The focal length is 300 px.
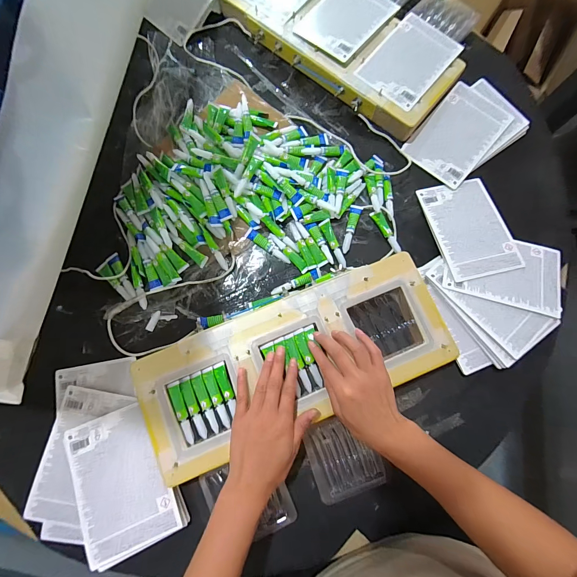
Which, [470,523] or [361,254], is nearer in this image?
[470,523]

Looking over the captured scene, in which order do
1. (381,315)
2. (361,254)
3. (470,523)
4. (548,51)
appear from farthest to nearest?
(548,51), (361,254), (381,315), (470,523)

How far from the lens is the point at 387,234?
0.479 m

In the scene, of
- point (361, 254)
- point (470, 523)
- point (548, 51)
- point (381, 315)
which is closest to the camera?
point (470, 523)

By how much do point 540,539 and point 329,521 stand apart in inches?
9.22

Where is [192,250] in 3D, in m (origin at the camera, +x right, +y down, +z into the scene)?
(-0.151, -0.059, 0.466)

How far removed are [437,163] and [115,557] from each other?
2.412 ft

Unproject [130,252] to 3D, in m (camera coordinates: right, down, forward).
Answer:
(-0.245, -0.057, 0.465)

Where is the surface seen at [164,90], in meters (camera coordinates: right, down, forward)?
(-0.221, -0.354, 0.533)

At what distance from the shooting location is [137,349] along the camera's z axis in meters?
0.447

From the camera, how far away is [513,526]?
11.59 inches

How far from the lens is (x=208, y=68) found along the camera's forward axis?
21.33 inches

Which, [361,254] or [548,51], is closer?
[361,254]

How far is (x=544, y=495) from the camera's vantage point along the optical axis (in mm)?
1057

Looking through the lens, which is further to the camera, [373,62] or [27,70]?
[373,62]

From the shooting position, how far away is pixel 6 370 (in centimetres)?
30.5

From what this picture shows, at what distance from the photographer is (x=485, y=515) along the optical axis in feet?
0.997

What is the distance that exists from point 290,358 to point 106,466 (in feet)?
0.928

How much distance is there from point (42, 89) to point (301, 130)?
1.155ft

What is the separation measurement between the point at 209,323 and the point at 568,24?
158.2cm

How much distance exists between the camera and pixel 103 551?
0.369m

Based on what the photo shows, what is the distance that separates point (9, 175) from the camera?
314 mm

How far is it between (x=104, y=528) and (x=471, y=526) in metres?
0.431
